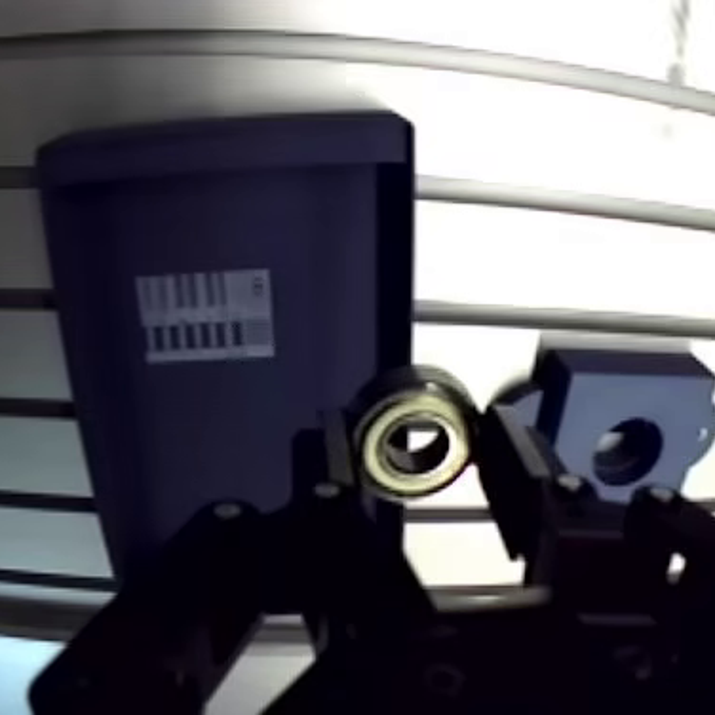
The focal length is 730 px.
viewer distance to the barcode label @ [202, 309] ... 0.28m
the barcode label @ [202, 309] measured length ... 0.05m
